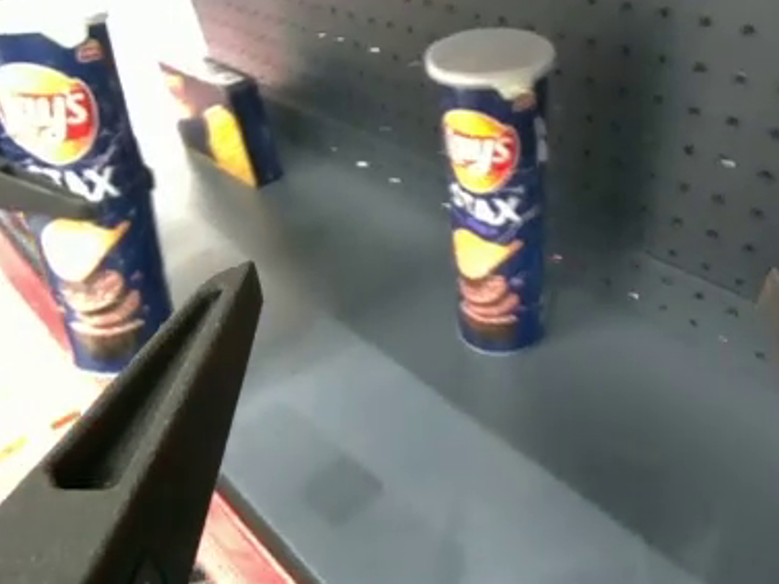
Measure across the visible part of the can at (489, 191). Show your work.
Actual span ≈ 20.6 cm
Endpoints: (489, 30), (489, 353)
Span in pixels = 353 - 30 = 323 px
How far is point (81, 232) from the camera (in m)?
0.34
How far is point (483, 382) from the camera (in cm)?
45.5
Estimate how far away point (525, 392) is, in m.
0.45
